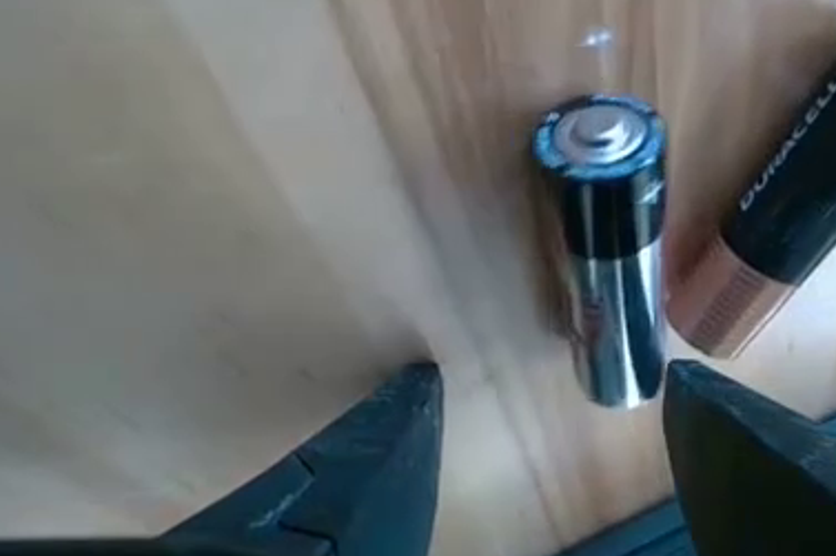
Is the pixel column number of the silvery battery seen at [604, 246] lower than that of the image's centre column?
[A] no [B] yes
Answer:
[A]
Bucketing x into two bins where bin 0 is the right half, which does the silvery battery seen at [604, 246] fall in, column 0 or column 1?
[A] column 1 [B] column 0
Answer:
[B]
